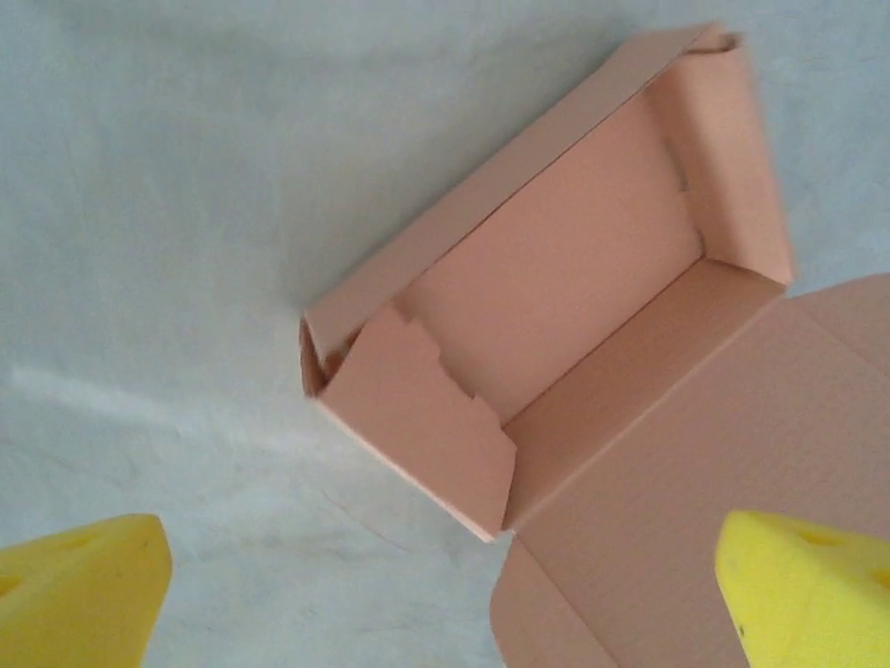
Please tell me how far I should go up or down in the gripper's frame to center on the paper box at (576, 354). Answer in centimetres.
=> down by 4.0 centimetres
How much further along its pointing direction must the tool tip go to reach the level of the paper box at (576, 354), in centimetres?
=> 14.3 centimetres
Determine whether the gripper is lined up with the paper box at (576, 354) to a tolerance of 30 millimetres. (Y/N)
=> N
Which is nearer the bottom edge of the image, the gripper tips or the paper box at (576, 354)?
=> the gripper tips
